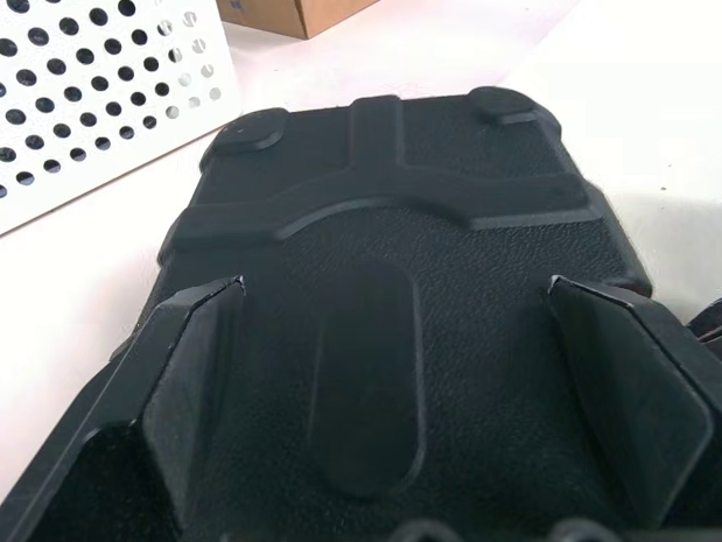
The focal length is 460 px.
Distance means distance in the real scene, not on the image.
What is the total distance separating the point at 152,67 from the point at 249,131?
0.436ft

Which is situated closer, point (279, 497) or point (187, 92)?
point (279, 497)

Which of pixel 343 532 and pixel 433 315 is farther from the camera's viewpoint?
pixel 433 315

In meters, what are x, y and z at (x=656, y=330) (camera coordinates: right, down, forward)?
(0.045, 0.009, 0.070)

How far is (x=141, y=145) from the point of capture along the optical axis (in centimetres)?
26.6

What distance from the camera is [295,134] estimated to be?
0.527 ft

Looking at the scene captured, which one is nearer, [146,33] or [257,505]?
[257,505]

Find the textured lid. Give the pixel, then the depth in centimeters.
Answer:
(390, 240), 11.2 centimeters

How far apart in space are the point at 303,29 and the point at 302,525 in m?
0.381

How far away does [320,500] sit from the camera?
0.243 ft

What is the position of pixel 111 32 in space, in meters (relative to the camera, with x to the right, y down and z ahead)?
(-0.126, -0.121, 0.229)

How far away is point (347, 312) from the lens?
0.099 metres

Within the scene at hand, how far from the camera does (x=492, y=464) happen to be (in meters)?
0.076

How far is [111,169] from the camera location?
0.261m

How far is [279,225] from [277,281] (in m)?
0.018

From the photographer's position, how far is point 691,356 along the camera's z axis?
6.4 centimetres

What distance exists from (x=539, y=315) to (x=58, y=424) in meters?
0.085

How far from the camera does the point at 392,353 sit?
0.298ft
